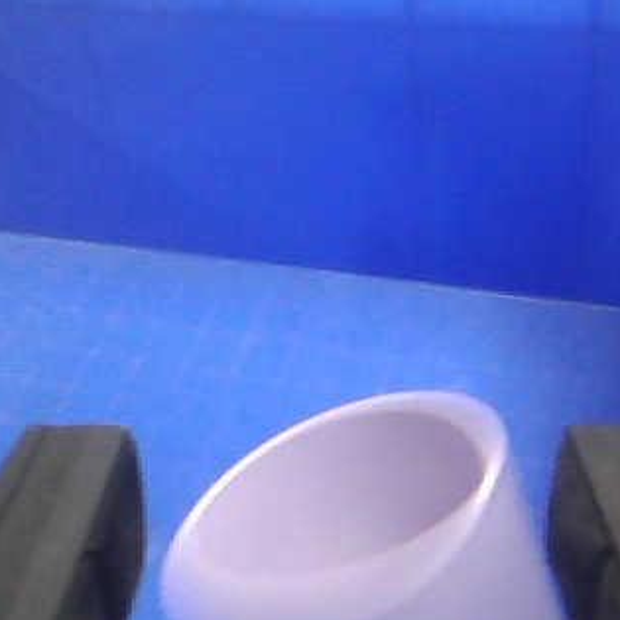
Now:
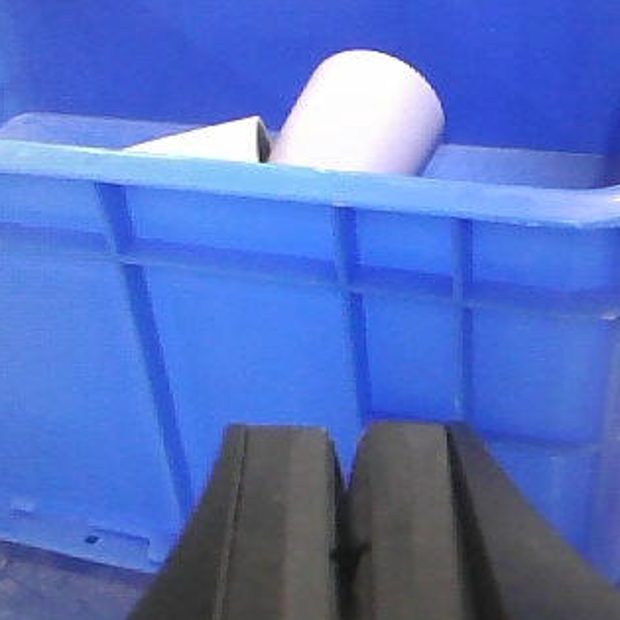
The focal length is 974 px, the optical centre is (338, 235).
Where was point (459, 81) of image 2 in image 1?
[490, 219]
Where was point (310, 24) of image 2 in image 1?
[287, 142]
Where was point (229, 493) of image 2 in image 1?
on the gripper
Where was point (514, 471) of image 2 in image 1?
out of view
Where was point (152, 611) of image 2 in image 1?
on the gripper
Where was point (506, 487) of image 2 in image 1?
on the gripper
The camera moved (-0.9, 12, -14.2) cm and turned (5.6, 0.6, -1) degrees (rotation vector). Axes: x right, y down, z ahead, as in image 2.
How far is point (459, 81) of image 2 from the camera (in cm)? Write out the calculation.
Match in image 1: (490, 219)
Lens distortion: small
With the camera's turn undone = (490, 219) rotated by (-5.6, -0.6, 1) degrees = (479, 317)
Disparity in y = 317 − 81 = 236 px
Pixels from centre = 317 − 235 = 82 px
Depth = (focal length × move down − pixels from centre × move ahead) ÷ disparity = (974 × 12 − 82 × (-14.2)) ÷ 236 = (11688 − (-1164.4)) ÷ 236 = 12852.4 ÷ 236 = 54.5 cm
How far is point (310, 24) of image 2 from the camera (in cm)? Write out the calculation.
Match in image 1: (287, 142)
Lens distortion: small
With the camera's turn undone = (287, 142) rotated by (-5.6, -0.6, 1) degrees = (278, 236)
Disparity in y = 236 − 24 = 212 px
Pixels from centre = 236 − 235 = 1 px
Depth = (focal length × move down − pixels from centre × move ahead) ÷ disparity = (974 × 12 − 1 × (-14.2)) ÷ 212 = (11688 − (-14.2)) ÷ 212 = 11702.2 ÷ 212 = 55.2 cm
